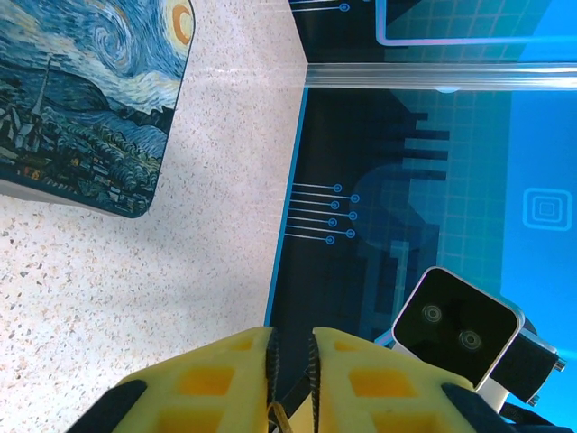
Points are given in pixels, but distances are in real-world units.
<question>Point (157,137) from point (425,190), distance? Round it.</question>
<answer>About 0.61 m</answer>
<question>what depth is point (512,351) at
Round it.</question>
<answer>About 0.15 m</answer>
<question>Which is nearest the camera out of point (501,373) and point (425,190)?</question>
<answer>Point (501,373)</answer>
<question>Which has more distance from the camera: point (181,241) or point (365,232)?</question>
<answer>Point (365,232)</answer>
